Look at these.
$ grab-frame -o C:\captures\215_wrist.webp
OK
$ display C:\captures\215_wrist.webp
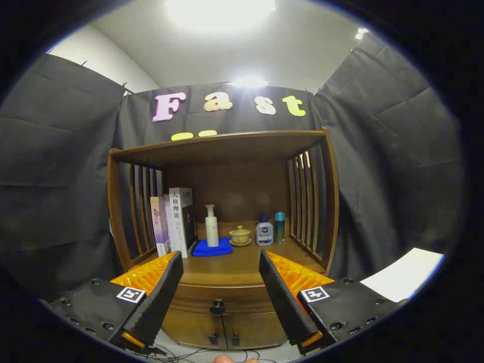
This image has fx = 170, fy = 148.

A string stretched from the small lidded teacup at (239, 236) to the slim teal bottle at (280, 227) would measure 6 inches.
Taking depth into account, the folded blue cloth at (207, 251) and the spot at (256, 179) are 15 inches apart.
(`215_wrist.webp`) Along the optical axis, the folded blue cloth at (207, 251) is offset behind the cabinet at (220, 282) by 7 inches.
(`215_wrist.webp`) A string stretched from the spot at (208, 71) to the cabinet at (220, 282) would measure 113 inches.
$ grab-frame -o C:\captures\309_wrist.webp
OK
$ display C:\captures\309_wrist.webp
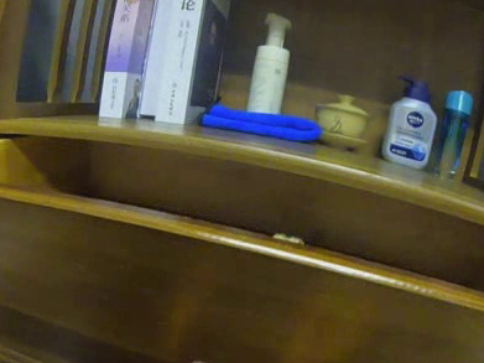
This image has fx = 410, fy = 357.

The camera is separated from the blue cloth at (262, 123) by 18 inches.
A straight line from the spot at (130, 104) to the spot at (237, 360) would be 15 inches long.
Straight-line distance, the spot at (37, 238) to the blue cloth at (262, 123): 14 inches.
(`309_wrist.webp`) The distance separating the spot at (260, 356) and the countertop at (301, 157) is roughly 7 inches.
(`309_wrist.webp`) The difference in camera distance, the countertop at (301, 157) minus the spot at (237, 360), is 6 inches.
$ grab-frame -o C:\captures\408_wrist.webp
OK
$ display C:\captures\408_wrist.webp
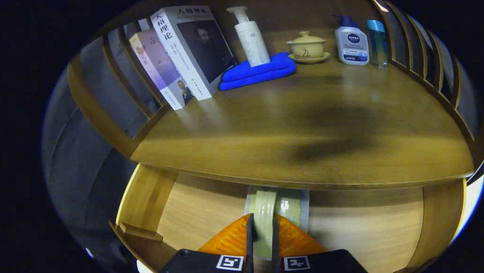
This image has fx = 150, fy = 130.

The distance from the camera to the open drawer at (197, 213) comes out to 9 inches.
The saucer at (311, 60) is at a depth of 9 inches.
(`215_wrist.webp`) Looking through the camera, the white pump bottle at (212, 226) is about 22 inches away.
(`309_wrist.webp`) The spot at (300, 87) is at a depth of 24 inches.
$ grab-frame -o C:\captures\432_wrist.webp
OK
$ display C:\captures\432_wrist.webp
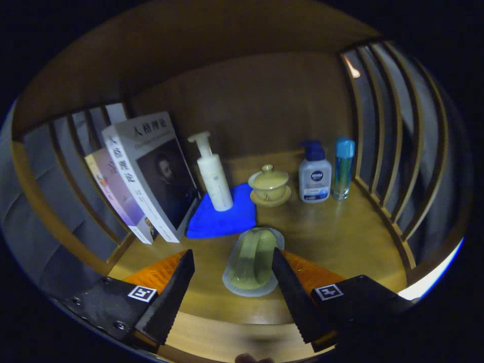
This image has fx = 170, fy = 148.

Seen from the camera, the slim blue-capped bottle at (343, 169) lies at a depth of 10 inches.
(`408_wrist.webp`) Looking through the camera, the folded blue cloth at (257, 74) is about 9 inches away.
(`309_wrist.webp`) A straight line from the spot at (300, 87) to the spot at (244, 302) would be 21 inches long.
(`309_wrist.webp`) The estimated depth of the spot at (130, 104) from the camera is 18 inches.
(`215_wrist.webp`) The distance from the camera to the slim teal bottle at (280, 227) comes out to 22 inches.
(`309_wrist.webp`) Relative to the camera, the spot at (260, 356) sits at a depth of 5 inches.
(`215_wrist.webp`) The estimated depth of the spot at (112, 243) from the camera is 27 inches.
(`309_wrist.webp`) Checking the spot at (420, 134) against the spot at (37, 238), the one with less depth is the spot at (37, 238).
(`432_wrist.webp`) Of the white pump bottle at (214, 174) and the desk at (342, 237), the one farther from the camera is the white pump bottle.
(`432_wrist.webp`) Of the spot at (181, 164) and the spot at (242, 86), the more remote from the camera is the spot at (181, 164).
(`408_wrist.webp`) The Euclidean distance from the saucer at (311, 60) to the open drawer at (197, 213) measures 15 inches.
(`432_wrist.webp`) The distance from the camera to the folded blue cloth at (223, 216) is 12 inches.
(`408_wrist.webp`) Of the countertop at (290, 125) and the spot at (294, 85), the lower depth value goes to the countertop at (290, 125).
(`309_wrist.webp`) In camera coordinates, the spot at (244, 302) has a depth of 5 inches.
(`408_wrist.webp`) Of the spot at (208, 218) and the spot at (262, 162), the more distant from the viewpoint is the spot at (208, 218).
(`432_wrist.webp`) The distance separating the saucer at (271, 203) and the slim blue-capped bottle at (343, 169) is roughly 6 inches.
